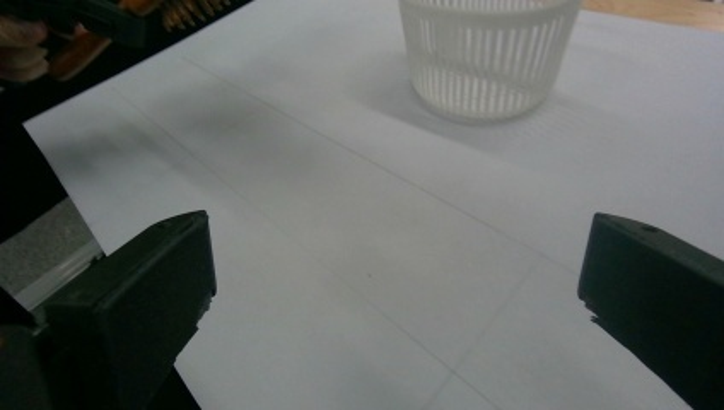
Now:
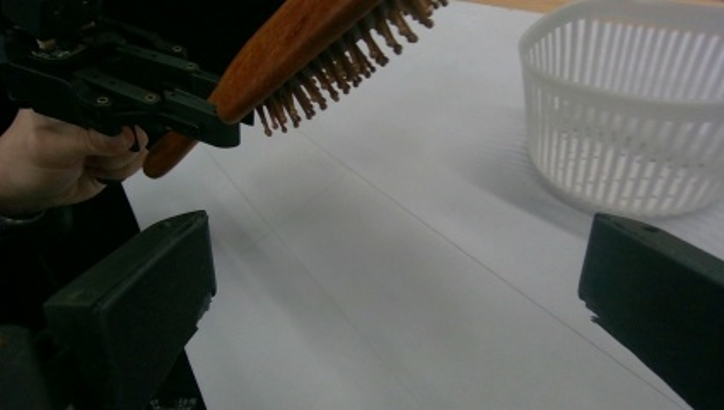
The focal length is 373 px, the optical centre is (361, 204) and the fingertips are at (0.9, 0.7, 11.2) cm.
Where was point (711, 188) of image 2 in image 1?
[535, 92]
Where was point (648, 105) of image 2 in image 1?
[495, 18]
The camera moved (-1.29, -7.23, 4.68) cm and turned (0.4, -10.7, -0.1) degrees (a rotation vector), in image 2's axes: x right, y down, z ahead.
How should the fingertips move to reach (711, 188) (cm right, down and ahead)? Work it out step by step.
Same point in image 1: (535, 92)
Lens distortion: small
Corrected for the turn = (535, 92) rotated by (-0.4, 10.7, 0.1) degrees = (629, 82)
Shift in y = 82 - 188 = -106 px
Pixels from centre = 82 - 204 = -122 px
Depth = (focal length × move down - pixels from centre × move ahead) / shift = (373 × (-7.23) - (-122) × 4.68) / (-106) = (-2696.79 - (-570.96)) / (-106) = -2125.83 / (-106) = 20.1 cm
Right of the camera ≈ 19.1 cm
Down from the camera ≈ -0.9 cm
Offset = (right, down, depth) - fingertips = (19.1, -0.9, 20.1) - (0.9, 0.7, 11.2) = (18.2, -1.6, 8.9) cm
Would closing now pinch that exact spot? no
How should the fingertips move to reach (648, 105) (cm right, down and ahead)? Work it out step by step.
Same point in image 1: (495, 18)
Lens distortion: small
Corrected for the turn = (495, 18) rotated by (-0.4, 10.7, 0.1) degrees = (580, 5)
Shift in y = 5 - 105 = -100 px
Pixels from centre = 5 - 204 = -199 px
Depth = (focal length × move down - pixels from centre × move ahead) / shift = (373 × (-7.23) - (-199) × 4.68) / (-100) = (-2696.79 - (-931.32)) / (-100) = -1765.47 / (-100) = 17.7 cm
Right of the camera ≈ 13.8 cm
Down from the camera ≈ -4.8 cm
Offset = (right, down, depth) - fingertips = (13.8, -4.8, 17.7) - (0.9, 0.7, 11.2) = (12.9, -5.5, 6.5) cm
Would closing now pinch that exact spot? no
